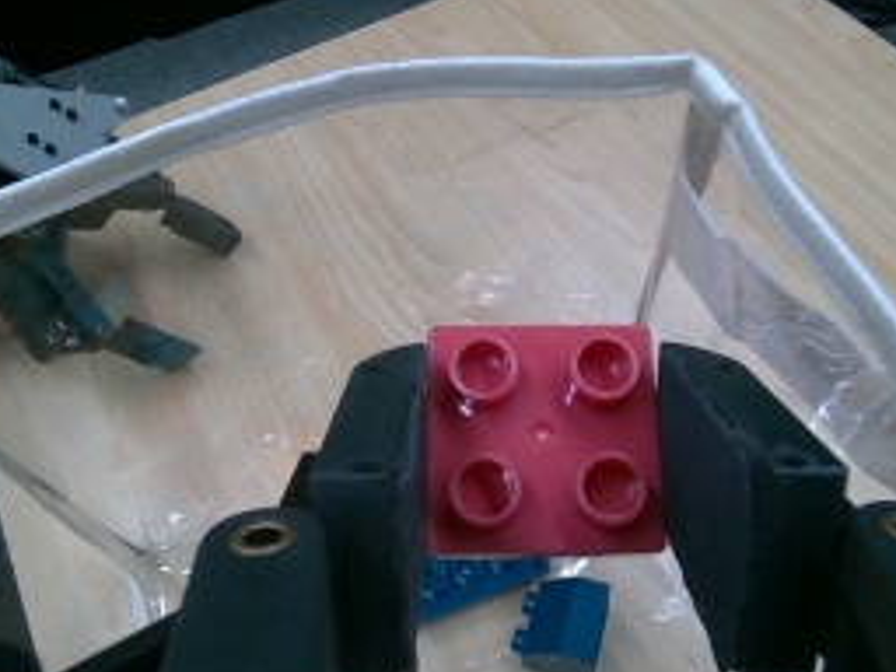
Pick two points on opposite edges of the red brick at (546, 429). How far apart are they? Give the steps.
True size: about 3.2 cm
Opposite edges: (546, 327), (546, 554)
Apparent size = 554 - 327 = 227 px
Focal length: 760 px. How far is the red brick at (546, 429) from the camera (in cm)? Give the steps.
Depth = focal length * true size / apparent size = 760 * 3.2 / 227 = 10.7 cm
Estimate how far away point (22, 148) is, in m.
0.295
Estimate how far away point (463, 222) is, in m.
0.437
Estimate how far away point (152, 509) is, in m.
0.351
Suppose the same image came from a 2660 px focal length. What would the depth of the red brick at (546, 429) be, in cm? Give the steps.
Depth = focal length * true size / apparent size = 2660 * 3.2 / 227 = 37.5 cm
